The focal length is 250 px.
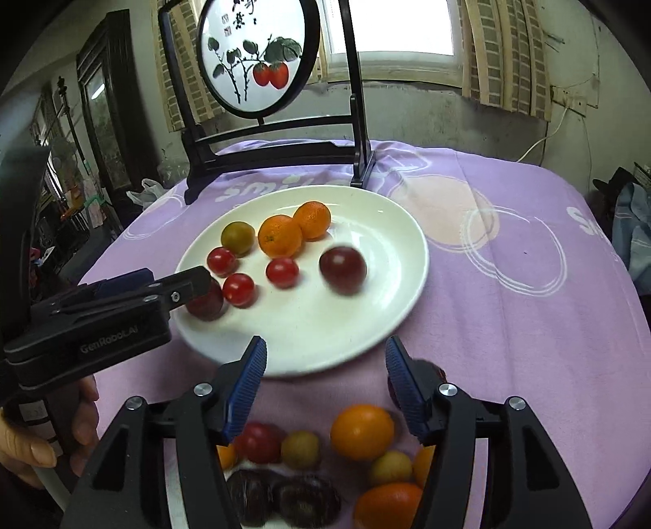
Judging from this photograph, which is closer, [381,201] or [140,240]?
[381,201]

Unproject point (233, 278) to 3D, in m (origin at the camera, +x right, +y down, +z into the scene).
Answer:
(-0.085, 0.001, 0.216)

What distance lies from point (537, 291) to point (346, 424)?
22.0 cm

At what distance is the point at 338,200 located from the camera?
0.308m

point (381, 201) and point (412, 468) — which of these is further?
point (381, 201)

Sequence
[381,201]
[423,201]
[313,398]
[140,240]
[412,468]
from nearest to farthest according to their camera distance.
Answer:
1. [412,468]
2. [313,398]
3. [381,201]
4. [423,201]
5. [140,240]

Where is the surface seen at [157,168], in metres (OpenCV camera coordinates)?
(-1.070, -0.687, 1.204)

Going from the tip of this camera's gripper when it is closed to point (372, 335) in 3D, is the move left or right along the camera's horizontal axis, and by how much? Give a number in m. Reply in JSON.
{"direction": "right", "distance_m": 0.030}

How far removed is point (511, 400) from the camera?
0.062m

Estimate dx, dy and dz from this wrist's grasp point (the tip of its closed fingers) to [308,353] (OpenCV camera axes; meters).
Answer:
(-0.015, 0.022, 0.058)

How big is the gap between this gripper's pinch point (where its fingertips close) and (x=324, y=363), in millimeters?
26

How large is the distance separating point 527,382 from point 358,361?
144 millimetres

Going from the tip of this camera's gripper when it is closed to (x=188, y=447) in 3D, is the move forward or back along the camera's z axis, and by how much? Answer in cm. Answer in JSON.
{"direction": "back", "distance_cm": 8.1}

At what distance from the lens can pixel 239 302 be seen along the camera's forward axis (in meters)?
0.216

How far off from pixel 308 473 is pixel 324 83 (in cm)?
110.0

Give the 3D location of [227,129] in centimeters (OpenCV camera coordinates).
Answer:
(-49.3, -73.0, 101.3)

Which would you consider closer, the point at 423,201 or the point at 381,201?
the point at 381,201

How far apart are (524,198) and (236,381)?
423mm

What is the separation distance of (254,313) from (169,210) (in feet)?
1.199

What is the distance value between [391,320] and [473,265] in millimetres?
128

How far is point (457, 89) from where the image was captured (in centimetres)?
63.0

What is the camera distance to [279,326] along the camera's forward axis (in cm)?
20.9

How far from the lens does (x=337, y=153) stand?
0.371 metres

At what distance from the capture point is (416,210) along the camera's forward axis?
0.300 m

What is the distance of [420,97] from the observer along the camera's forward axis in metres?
0.711

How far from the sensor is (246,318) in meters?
0.218

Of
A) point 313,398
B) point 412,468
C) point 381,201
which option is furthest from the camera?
point 381,201
